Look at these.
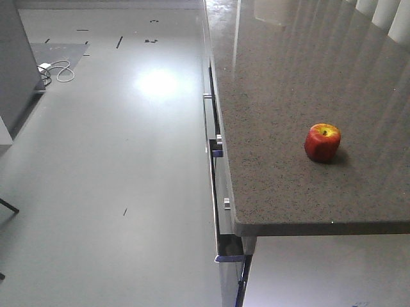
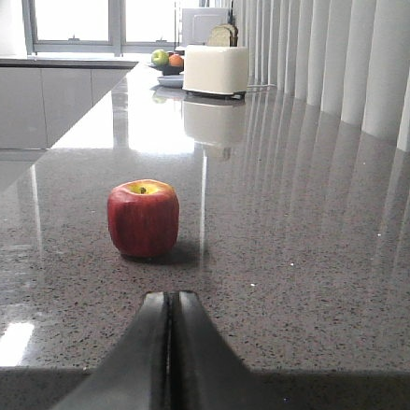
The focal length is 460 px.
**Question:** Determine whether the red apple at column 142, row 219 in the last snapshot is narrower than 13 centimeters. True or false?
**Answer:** True.

